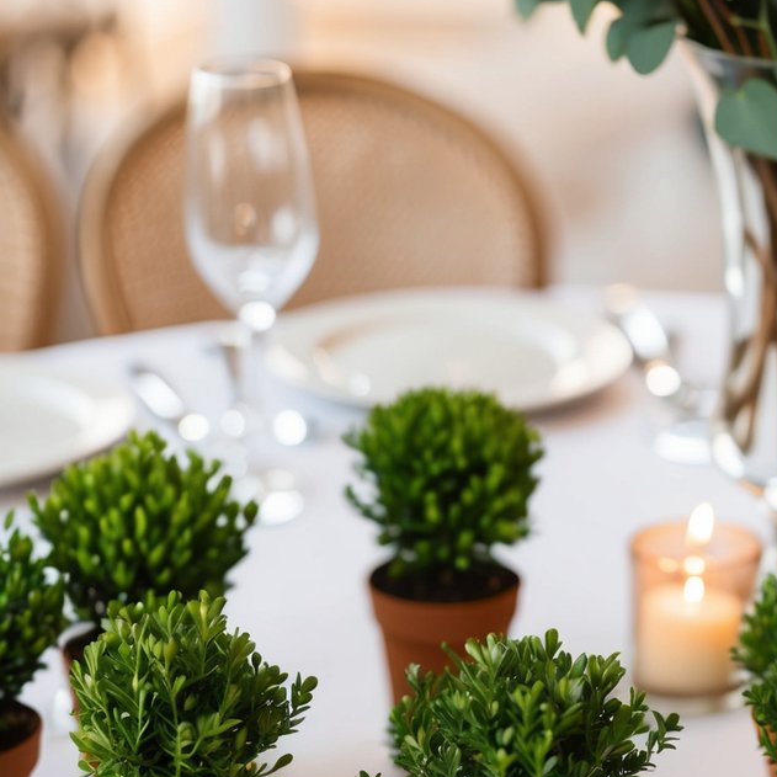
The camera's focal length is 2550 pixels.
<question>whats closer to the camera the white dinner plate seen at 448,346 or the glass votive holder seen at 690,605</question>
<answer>the glass votive holder</answer>
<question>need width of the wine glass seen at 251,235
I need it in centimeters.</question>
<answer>about 7.4 centimeters</answer>
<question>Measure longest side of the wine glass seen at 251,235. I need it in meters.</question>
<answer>about 0.269 meters</answer>
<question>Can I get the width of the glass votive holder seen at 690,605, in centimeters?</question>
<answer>about 5.6 centimeters</answer>
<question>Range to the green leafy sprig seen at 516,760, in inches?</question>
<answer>about 38.9 inches</answer>
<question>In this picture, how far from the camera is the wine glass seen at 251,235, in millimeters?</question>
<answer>about 1515 millimeters</answer>
